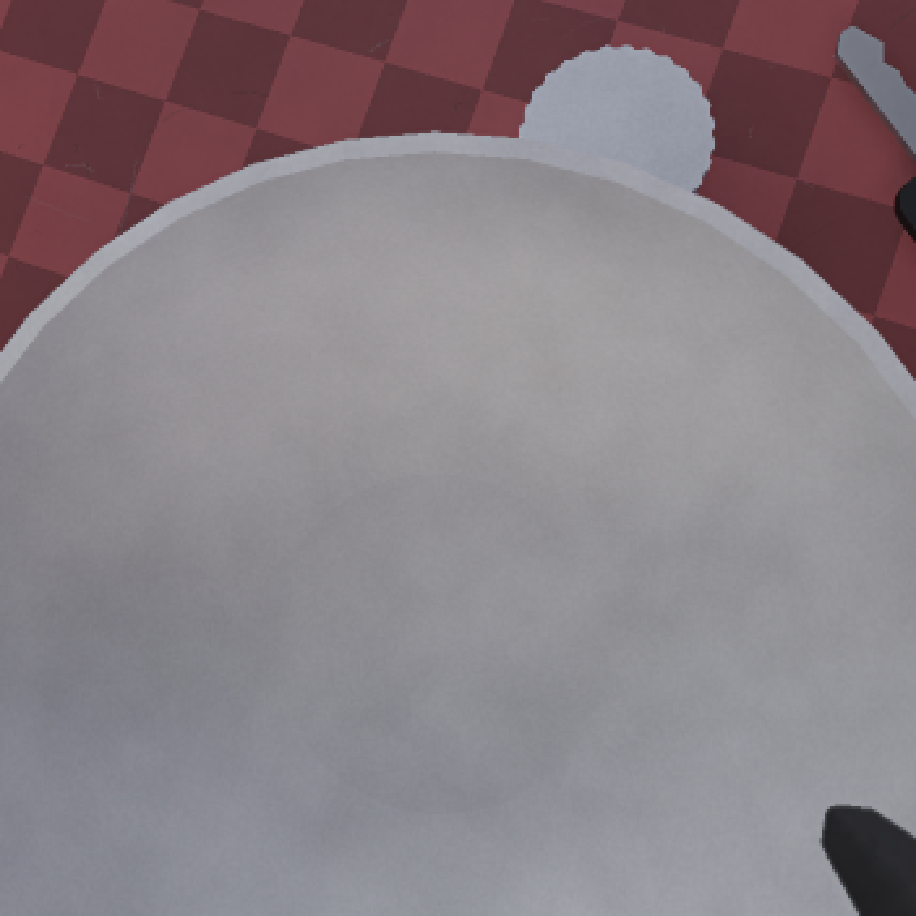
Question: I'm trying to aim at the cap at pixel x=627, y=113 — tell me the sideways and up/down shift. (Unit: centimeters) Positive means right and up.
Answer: [+4.8, +6.3]

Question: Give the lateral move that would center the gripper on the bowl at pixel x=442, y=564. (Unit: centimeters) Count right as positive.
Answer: +1.6

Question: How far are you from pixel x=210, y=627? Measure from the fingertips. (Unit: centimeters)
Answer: 10.8

